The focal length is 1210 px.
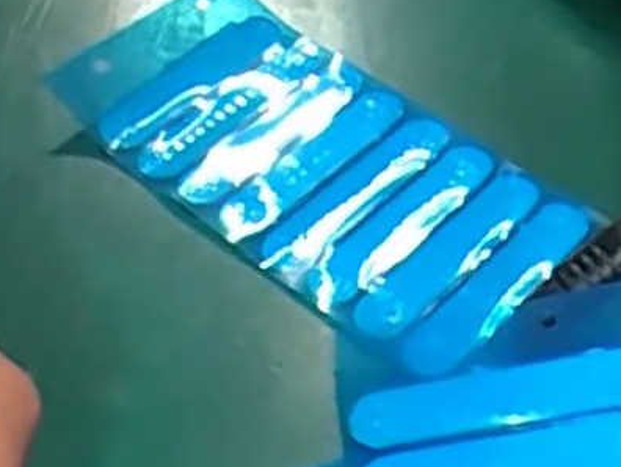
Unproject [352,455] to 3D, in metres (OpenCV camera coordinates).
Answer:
(0.007, 0.037, 0.206)

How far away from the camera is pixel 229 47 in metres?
0.273

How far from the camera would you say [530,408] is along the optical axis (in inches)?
8.06

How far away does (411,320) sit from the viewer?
225 millimetres

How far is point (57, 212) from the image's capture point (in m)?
0.246

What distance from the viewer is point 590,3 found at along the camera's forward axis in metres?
0.290

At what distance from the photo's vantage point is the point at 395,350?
0.722 ft

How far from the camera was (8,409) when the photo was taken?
0.512ft

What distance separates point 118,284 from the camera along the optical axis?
0.781ft

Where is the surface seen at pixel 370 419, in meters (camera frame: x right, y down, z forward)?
(0.010, 0.032, 0.208)

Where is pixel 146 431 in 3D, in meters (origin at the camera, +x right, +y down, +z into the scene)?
(-0.029, 0.035, 0.215)

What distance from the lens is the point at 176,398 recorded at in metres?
0.219
